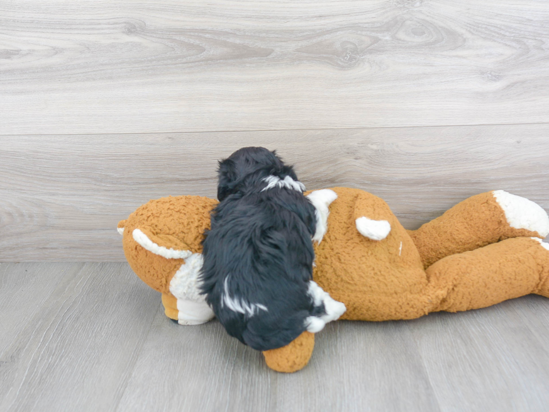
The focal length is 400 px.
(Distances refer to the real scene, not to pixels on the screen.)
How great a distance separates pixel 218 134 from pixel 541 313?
2.43 ft

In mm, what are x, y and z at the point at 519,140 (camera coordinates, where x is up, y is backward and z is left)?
(144, -884, -537)

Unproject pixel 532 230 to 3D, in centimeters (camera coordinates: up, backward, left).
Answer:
(-5, -82, -52)

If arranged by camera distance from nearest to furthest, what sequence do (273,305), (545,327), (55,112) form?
(273,305), (545,327), (55,112)

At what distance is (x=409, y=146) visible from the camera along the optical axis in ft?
2.92

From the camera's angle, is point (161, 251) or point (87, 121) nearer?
point (161, 251)

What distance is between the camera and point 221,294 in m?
0.61

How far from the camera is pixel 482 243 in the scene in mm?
828

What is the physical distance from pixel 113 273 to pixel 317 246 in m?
0.55

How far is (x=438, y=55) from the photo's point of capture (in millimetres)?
832

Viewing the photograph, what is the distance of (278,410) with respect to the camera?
0.58 metres

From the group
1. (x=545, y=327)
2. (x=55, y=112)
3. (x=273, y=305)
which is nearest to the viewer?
(x=273, y=305)

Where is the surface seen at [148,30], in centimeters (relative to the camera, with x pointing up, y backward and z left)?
(37, -83, 27)

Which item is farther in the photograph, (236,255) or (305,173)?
(305,173)

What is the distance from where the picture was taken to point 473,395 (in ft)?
1.95

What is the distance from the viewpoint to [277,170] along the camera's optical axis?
27.0 inches

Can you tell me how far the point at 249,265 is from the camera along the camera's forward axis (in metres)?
0.60

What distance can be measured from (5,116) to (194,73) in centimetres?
45

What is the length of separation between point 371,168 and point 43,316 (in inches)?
30.9

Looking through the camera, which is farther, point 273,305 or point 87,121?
point 87,121

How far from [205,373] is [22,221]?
670 mm

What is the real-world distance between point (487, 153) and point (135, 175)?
2.64ft

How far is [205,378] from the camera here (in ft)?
2.11
